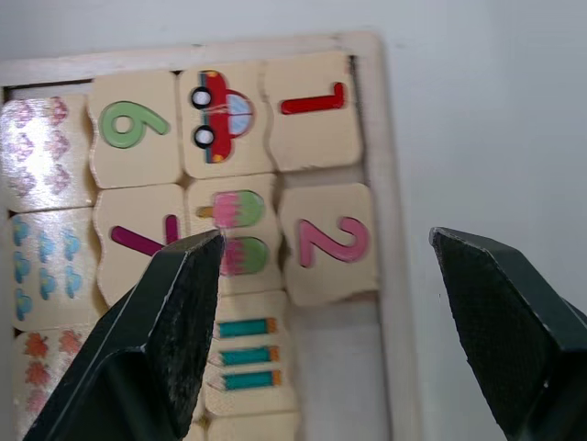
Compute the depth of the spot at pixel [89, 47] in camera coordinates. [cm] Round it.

12 centimetres.

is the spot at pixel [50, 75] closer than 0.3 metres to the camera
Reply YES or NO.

YES.

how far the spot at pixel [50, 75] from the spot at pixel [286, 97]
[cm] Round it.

8 centimetres.

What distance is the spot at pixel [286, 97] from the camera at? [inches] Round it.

4 inches.

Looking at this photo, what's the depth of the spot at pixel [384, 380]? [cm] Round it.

11 centimetres.

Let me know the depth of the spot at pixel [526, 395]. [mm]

64 millimetres.

